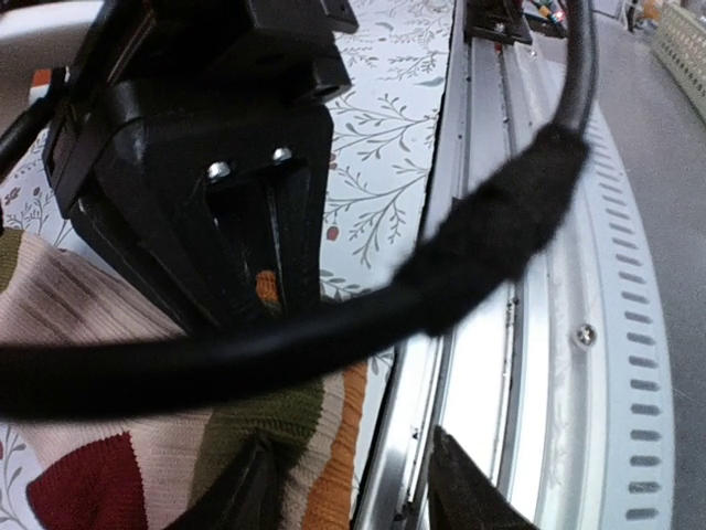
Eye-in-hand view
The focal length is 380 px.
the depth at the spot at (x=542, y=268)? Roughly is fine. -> 6 inches.
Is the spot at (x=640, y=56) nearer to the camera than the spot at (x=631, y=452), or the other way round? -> The spot at (x=631, y=452).
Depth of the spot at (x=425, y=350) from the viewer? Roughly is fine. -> 5 inches.
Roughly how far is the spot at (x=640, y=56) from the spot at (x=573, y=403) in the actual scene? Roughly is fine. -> 19 inches.
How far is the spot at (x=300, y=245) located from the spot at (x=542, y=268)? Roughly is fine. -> 4 inches.
